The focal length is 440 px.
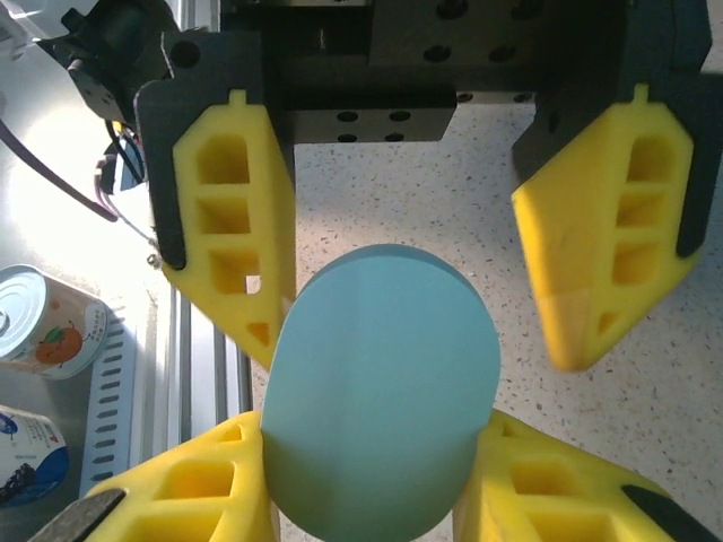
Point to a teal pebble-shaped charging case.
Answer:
(379, 391)

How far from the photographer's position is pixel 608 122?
9.2cm

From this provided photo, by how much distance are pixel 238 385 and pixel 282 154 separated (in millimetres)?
249

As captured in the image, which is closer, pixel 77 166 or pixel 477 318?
pixel 477 318

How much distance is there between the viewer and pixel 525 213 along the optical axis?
0.13 meters

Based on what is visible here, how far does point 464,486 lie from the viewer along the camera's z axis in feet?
0.26

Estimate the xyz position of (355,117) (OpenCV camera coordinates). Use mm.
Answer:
(-2, -47, 131)

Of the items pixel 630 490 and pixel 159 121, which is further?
pixel 159 121

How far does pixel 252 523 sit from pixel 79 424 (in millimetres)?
357

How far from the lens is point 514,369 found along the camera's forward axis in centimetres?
28.4

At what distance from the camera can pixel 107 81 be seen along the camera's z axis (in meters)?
0.31

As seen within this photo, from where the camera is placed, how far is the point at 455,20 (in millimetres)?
96

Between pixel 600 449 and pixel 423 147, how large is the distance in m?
0.26

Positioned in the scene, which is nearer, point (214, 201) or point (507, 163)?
point (214, 201)

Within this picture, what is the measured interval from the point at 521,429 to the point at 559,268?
0.154ft

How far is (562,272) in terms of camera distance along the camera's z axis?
0.11m

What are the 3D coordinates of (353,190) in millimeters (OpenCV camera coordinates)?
(-8, -71, 369)

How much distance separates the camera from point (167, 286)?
371 millimetres
